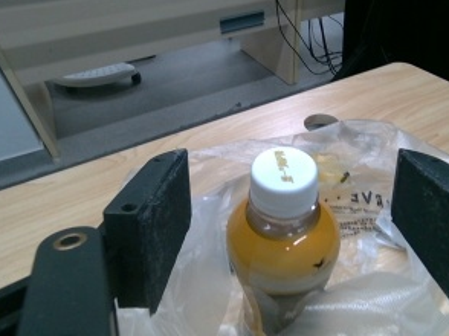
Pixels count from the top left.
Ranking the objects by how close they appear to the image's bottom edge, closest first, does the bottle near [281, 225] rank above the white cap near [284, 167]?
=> Yes.
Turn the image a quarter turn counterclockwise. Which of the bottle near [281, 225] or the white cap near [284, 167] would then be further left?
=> The white cap.
